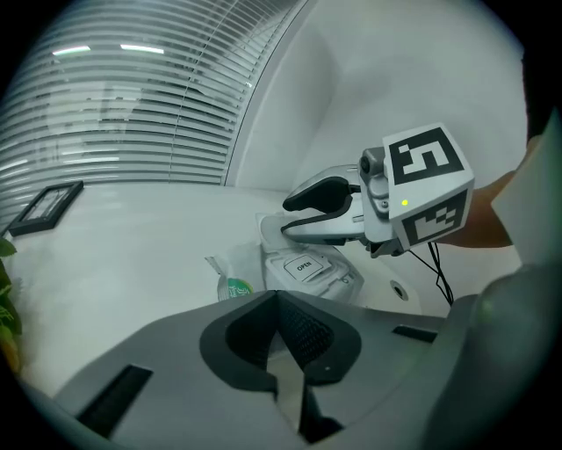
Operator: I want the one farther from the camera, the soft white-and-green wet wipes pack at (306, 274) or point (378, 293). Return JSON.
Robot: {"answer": "point (378, 293)"}
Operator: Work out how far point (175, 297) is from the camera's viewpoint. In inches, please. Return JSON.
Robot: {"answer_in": 4.0}
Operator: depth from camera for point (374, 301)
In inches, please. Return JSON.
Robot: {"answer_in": 8.4}
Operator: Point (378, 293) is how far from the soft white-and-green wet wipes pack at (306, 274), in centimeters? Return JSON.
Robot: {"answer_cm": 23.4}
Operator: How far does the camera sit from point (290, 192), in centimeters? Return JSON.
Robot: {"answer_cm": 59.7}
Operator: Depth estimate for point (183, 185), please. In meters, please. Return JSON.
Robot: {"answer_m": 0.291}
